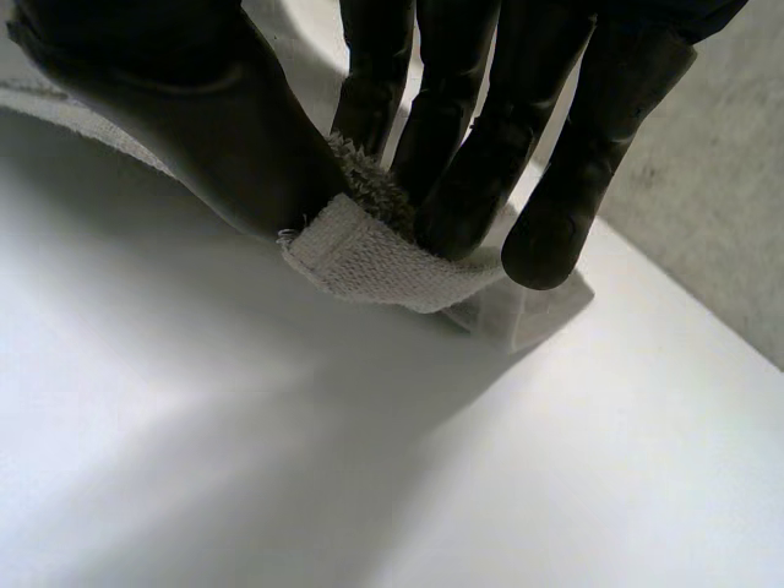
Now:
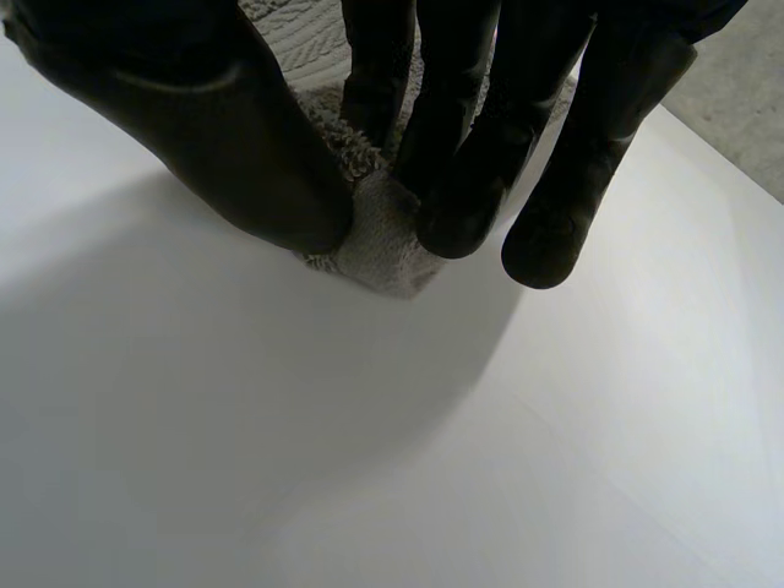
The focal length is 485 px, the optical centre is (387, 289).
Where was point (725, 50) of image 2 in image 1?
out of view
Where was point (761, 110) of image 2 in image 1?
out of view
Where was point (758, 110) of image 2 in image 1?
out of view
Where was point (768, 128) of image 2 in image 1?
out of view
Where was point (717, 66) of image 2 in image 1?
out of view
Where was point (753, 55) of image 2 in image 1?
out of view
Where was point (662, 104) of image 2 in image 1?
[771, 362]
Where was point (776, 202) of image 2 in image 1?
out of view
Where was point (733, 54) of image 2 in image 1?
out of view
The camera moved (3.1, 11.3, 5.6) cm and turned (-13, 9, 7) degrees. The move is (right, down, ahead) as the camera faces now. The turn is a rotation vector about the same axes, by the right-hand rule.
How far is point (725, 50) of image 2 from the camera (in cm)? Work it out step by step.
Same point in image 1: out of view, so can't triangulate
Estimated depth ≈ 49.1 cm
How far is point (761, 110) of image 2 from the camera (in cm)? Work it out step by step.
Same point in image 1: out of view, so can't triangulate
Estimated depth ≈ 50.0 cm
